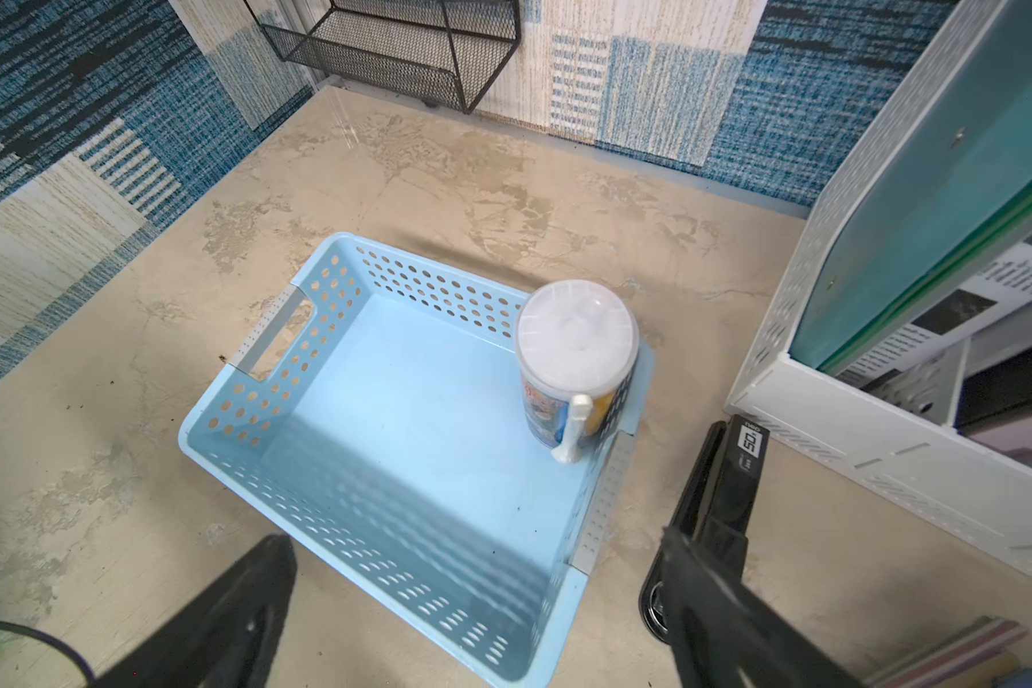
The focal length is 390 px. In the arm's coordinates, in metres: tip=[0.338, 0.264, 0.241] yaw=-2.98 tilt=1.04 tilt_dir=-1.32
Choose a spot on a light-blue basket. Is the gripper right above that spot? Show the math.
Light-blue basket: pixel (380, 448)
Spot straight below the gripper: (519, 592)
Gap right in the image ≈ -0.120 m
Gap up in the image ≈ 0.103 m
Image right, in the arm's axes = (cos(yaw), sin(yaw)) = (cos(-2.98), sin(-2.98)) = (-0.987, -0.161)
Image up, in the arm's axes = (-sin(yaw), cos(yaw)) = (0.161, -0.987)
Move = gap right · image right + gap up · image up = -0.120 · (-0.987, -0.161) + 0.103 · (0.161, -0.987) = (0.135, -0.082) m
Goal = tip + move = (0.338, 0.264) + (0.135, -0.082) = (0.473, 0.182) m
Length of the move = √(0.135² + (-0.082)²) = 0.158 m
Lined up (within 0.02 m)? 0.158 ≥ 0.02, so no
